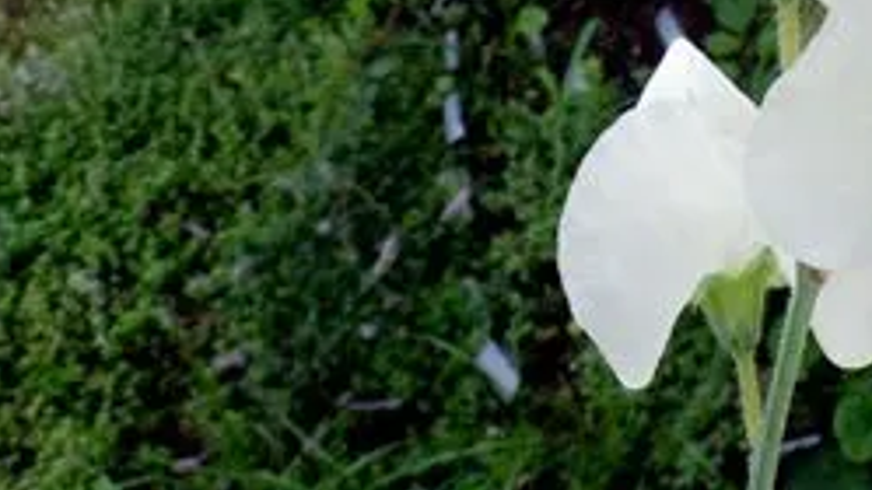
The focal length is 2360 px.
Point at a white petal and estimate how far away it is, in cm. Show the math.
Pixel: (656, 211)
Edge pixels: (607, 362), (705, 57)
Size in the image = √((705 − 607)² + (362 − 57)²) = 320 px
Real size ≈ 2.8 cm
Depth = focal length × real size ÷ size in the image = 2360 × 2.8 ÷ 320 = 20.6 cm
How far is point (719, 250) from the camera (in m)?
0.211
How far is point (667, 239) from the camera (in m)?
0.208
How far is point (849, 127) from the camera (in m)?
0.183
